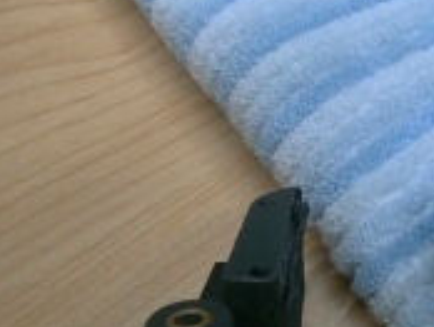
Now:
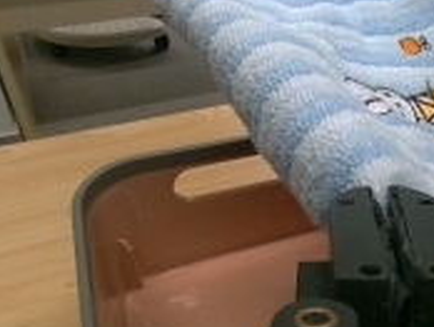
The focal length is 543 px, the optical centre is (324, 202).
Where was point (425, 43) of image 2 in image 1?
out of view
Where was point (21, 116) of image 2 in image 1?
out of view
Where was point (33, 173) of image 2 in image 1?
out of view
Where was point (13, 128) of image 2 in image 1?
out of view
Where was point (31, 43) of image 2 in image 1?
out of view
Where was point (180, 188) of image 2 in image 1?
out of view
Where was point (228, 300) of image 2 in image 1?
out of view
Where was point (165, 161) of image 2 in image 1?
out of view
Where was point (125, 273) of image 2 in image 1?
out of view
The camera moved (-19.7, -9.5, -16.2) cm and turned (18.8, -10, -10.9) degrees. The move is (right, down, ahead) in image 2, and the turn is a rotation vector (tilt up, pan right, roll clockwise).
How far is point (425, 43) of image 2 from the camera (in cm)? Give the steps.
Match in image 1: out of view, so can't triangulate
Depth ≈ 20.1 cm
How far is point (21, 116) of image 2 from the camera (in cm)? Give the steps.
Match in image 1: out of view, so can't triangulate
Depth ≈ 136.1 cm
